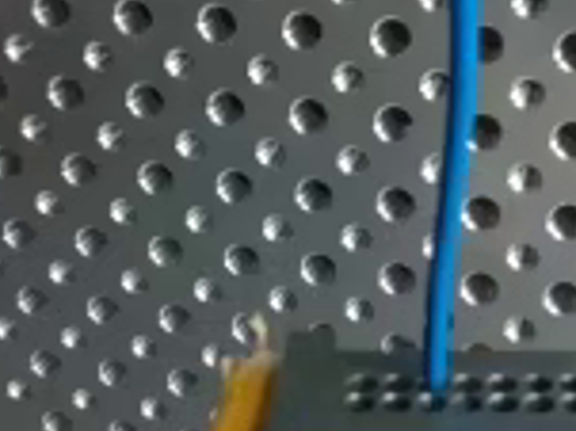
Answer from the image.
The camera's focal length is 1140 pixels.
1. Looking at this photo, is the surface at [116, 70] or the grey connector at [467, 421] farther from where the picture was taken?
The surface at [116, 70].
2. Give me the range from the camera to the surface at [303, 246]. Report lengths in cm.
28.0 centimeters.
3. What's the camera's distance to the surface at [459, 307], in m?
0.273 meters.
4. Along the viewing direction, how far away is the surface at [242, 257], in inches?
11.5 inches.
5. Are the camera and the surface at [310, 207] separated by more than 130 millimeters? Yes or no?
Yes.
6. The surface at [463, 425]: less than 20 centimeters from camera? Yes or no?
Yes.
